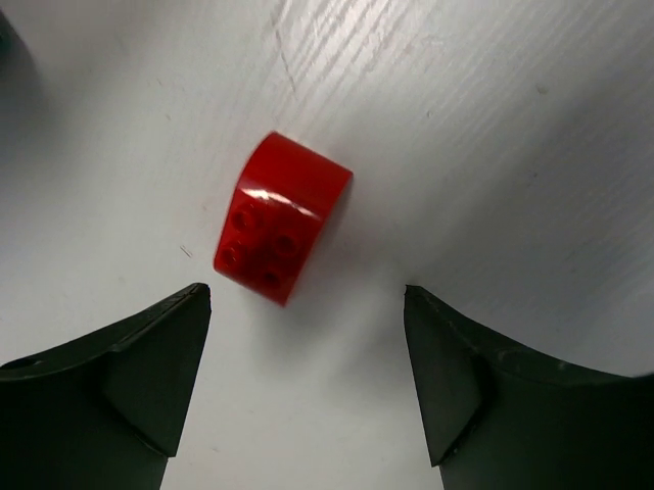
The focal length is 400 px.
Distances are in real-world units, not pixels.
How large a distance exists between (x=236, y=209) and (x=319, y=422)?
0.413 ft

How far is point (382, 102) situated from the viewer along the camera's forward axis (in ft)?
0.403

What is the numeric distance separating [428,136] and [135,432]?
0.113m

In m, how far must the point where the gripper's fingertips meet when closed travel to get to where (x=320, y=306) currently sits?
0.021

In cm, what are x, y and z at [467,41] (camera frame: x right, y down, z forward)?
(4.0, -5.7, 10.9)

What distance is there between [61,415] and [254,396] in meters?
0.154

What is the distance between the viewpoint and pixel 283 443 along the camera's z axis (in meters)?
0.223

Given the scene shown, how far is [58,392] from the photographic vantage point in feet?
0.212

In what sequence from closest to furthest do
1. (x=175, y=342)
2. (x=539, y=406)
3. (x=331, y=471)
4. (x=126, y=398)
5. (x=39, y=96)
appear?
(x=539, y=406) → (x=126, y=398) → (x=175, y=342) → (x=39, y=96) → (x=331, y=471)

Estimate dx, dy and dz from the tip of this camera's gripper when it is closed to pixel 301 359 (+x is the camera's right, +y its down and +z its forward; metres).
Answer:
(-0.003, 0.035, 0.037)

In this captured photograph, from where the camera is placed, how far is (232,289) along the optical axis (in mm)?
179

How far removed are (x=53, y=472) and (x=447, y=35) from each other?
133 mm

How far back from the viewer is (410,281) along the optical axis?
0.490 feet

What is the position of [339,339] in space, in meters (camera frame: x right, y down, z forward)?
(0.009, 0.039, 0.174)

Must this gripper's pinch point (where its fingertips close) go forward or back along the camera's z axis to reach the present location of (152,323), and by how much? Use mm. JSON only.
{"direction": "back", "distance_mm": 46}

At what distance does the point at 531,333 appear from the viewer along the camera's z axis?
0.144 m

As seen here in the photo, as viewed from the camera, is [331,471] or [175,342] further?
[331,471]

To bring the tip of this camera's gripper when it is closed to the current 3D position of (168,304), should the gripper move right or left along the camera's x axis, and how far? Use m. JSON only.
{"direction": "left", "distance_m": 0.040}

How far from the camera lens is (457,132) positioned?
12.0 cm

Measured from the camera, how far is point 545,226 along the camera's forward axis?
4.92 inches

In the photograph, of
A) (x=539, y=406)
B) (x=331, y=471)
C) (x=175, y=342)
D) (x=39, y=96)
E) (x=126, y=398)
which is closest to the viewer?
(x=539, y=406)

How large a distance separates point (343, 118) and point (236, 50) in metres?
0.041

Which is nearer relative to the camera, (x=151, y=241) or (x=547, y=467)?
(x=547, y=467)

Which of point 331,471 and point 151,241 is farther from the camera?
point 331,471

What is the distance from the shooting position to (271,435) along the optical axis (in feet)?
0.731

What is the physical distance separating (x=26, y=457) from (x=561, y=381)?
8.4 centimetres

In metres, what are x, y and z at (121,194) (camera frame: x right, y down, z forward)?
(-0.086, -0.024, 0.173)
